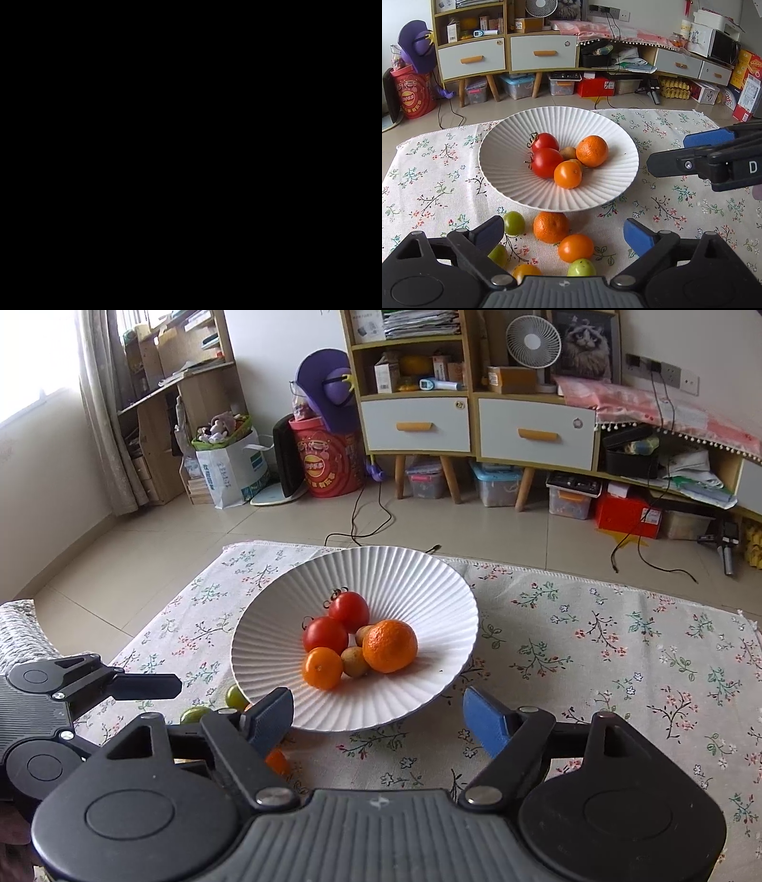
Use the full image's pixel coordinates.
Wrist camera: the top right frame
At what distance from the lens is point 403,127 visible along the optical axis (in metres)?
0.923

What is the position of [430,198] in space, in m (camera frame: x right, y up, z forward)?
(-0.194, -0.057, 0.232)

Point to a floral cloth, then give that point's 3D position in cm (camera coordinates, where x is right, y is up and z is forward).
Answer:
[430,181], at (-20.9, -3.7, 25.5)

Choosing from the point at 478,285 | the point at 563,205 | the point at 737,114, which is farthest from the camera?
the point at 737,114

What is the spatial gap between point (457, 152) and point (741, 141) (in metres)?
0.356

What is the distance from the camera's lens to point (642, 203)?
0.829 ft

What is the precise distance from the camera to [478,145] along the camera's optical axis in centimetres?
31.5

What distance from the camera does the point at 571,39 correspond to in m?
1.004

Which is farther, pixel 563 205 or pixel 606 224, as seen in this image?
pixel 606 224

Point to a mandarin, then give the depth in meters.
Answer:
(550, 227), 0.192 meters

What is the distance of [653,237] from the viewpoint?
0.334 feet

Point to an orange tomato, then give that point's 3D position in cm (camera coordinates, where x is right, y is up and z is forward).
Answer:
(576, 247), at (0.4, -8.7, 18.0)

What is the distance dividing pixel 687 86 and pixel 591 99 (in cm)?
85.7

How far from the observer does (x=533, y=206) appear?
192mm

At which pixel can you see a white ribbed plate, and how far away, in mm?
[503, 159], 262 mm

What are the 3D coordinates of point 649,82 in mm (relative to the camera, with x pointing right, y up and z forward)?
(512, 480, 1256)

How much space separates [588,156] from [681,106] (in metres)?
1.396

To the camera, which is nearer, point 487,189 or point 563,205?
point 563,205

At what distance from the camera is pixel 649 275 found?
0.191 feet

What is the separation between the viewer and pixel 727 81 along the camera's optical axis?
1.430 metres

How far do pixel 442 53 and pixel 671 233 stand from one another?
3.834 feet
